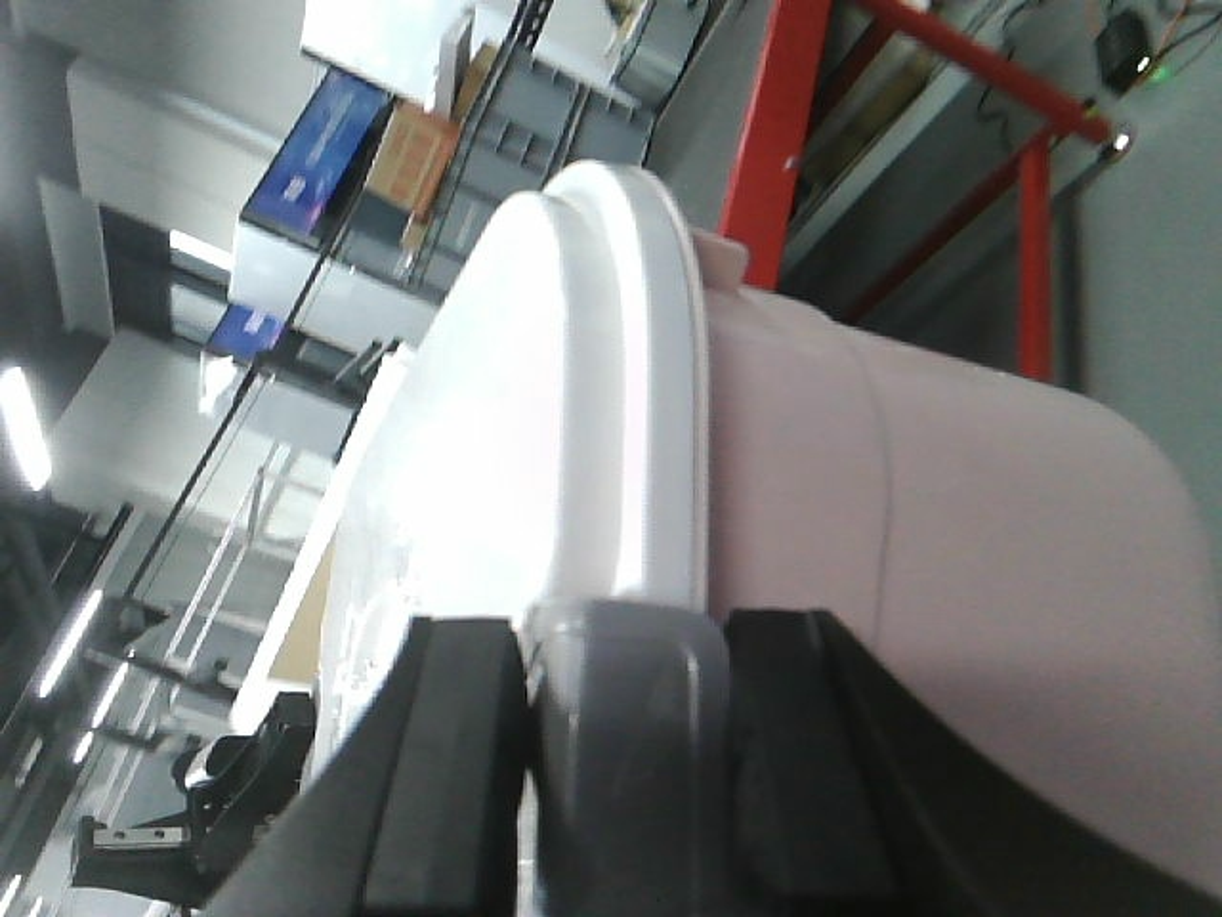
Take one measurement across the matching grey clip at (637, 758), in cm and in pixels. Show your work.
Physical size ≈ 2.1 cm
Edge pixels: (531, 760), (725, 757)
Size in pixels = √((725 − 531)² + (760 − 757)²) = 194 px
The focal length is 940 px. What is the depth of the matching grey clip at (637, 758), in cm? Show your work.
Depth = focal length × physical size ÷ size in pixels = 940 × 2.1 ÷ 194 = 10.2 cm
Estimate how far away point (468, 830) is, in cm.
7.7
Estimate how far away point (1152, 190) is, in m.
1.385
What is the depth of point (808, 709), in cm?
8.9
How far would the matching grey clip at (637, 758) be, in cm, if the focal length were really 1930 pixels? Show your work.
Depth = focal length × physical size ÷ size in pixels = 1930 × 2.1 ÷ 194 = 20.9 cm
